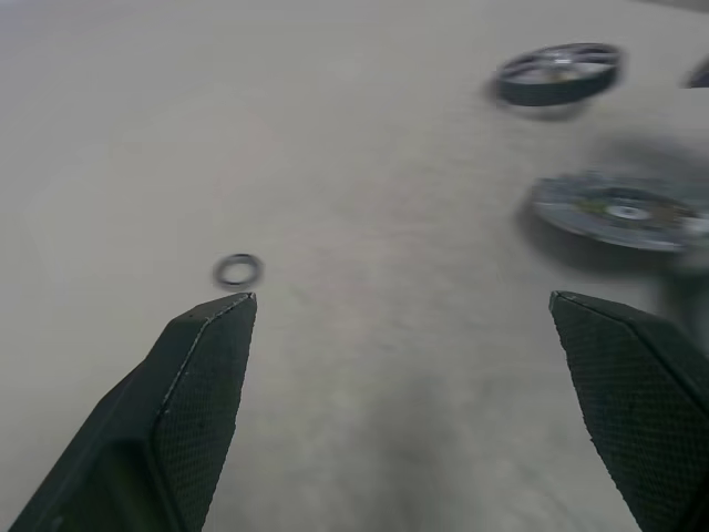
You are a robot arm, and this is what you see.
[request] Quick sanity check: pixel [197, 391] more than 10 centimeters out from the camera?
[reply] no
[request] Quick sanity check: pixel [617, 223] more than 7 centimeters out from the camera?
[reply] yes
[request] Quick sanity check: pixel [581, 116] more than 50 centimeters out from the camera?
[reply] no
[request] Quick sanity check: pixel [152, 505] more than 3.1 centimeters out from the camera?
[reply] yes
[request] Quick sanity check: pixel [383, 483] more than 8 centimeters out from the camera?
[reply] yes
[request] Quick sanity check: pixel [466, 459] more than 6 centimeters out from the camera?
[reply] yes
